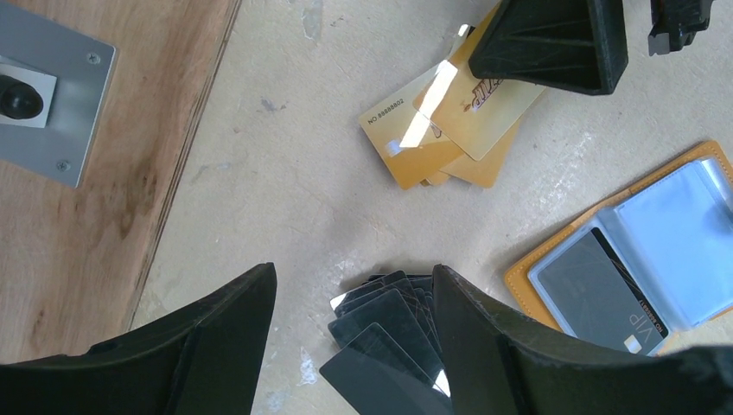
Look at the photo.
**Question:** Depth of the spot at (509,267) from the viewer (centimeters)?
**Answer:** approx. 25.3 centimeters

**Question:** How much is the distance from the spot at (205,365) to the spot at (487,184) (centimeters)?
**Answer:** approx. 19.0 centimeters

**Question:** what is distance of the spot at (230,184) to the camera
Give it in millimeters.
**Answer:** approx. 260 millimeters

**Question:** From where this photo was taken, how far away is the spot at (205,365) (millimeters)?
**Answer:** approx. 84 millimeters

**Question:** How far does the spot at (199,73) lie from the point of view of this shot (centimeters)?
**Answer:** approx. 24.0 centimeters

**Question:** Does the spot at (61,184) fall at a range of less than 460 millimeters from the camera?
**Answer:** yes

